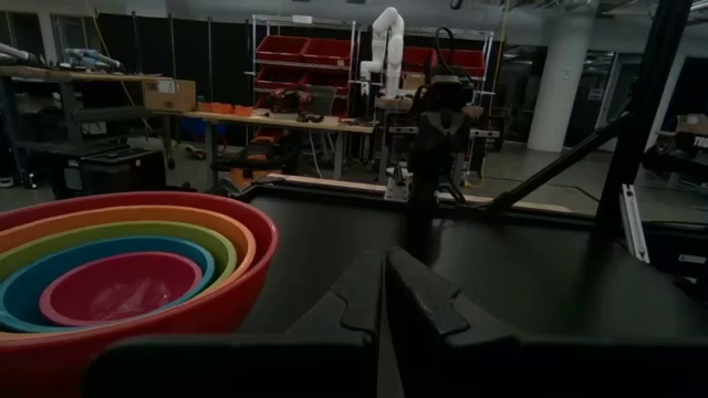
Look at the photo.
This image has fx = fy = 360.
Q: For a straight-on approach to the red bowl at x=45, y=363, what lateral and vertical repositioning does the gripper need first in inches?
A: The move is 7.3 inches to the left and 3.8 inches down.
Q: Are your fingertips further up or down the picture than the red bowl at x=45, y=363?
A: In the picture, the fingertips appear further up.
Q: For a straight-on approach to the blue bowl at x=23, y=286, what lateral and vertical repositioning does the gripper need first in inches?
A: The move is 11.2 inches to the left and 4.3 inches down.
